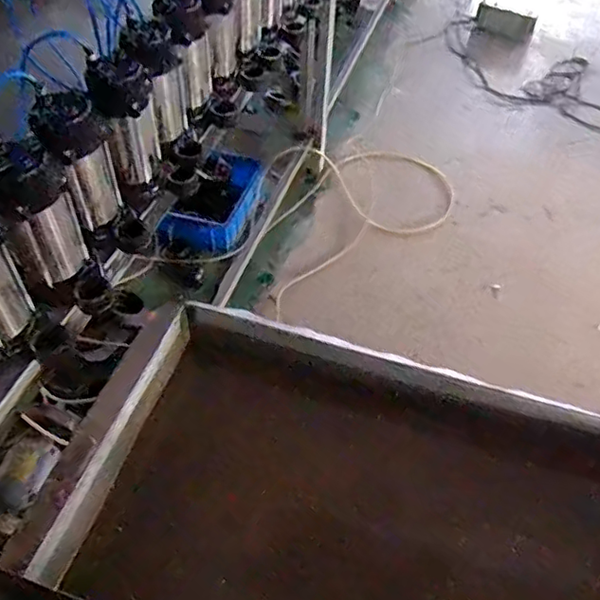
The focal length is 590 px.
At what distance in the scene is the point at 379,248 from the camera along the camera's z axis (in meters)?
2.042

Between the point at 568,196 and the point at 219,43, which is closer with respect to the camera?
the point at 219,43

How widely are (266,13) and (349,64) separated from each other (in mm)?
1276

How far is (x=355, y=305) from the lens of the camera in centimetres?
191.6

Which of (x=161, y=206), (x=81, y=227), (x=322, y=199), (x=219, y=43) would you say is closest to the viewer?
(x=81, y=227)

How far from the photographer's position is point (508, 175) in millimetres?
2364

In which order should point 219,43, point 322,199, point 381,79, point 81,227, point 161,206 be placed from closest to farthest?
point 81,227 < point 161,206 < point 219,43 < point 322,199 < point 381,79

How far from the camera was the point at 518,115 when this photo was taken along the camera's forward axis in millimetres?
2602

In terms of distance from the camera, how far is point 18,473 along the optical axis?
1296 millimetres

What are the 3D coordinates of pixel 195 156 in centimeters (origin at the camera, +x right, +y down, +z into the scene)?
(-18.8, -25.7, 105.4)

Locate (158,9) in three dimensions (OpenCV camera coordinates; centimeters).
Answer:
(-25.6, -52.5, 105.9)

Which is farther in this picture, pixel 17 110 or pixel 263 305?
pixel 263 305

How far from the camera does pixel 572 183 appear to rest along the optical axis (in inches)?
92.15

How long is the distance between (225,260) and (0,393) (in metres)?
1.255

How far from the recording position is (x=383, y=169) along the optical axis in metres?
2.358

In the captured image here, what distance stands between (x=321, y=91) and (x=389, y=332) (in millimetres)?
916

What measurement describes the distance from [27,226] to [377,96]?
219.0cm

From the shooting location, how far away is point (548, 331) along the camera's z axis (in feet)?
6.339

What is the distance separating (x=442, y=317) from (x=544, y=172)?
2.825 feet

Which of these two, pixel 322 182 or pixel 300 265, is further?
pixel 322 182

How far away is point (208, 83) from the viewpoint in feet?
3.952

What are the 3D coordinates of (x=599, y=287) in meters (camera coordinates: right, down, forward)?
(0.989, -0.040, 1.995)

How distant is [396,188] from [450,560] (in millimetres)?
1621
